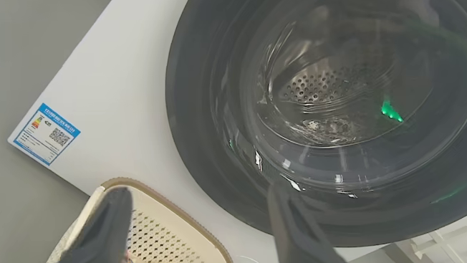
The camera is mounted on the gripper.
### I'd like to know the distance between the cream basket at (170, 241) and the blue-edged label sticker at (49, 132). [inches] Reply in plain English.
In the real scene, the cream basket at (170, 241) and the blue-edged label sticker at (49, 132) are separated by 10.6 in, point to point.

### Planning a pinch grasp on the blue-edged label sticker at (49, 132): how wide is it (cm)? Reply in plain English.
The estimated width of the blue-edged label sticker at (49, 132) is 6.5 cm.

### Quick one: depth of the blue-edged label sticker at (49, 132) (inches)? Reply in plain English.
The camera is separated from the blue-edged label sticker at (49, 132) by 21.1 in.

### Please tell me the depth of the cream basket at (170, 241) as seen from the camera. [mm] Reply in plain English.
The distance from the camera to the cream basket at (170, 241) is 614 mm.

